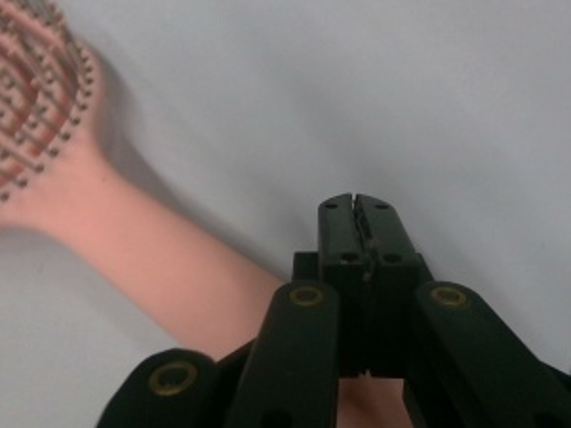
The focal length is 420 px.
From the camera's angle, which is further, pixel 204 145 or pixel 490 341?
pixel 204 145

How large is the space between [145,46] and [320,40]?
0.186 ft

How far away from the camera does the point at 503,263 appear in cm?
12.5

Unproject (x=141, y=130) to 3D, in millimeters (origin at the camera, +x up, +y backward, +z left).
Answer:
(25, -126, 43)

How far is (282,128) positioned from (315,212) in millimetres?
29

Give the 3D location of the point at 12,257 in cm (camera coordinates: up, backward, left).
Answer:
(-1.0, -9.9, 6.3)

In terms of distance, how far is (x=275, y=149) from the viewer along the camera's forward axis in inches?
5.03

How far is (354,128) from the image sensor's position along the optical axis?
0.433ft

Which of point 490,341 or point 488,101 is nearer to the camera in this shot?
point 490,341

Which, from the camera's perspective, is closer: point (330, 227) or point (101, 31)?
point (330, 227)

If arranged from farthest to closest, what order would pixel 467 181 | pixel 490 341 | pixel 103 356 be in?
pixel 467 181 → pixel 103 356 → pixel 490 341

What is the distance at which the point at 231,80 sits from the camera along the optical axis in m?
0.132

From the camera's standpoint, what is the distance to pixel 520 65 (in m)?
0.144

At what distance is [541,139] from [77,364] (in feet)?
0.518

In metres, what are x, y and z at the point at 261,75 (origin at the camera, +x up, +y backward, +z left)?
(0.045, -0.134, 0.007)

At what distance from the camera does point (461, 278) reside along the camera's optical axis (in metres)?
0.122

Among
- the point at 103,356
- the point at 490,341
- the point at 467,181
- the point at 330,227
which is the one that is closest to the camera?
the point at 490,341

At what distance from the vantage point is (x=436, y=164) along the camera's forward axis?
13.1 cm

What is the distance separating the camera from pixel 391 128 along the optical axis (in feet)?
0.437

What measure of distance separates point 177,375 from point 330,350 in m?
0.021

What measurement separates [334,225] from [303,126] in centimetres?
5.1

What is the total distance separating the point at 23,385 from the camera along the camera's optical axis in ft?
0.350
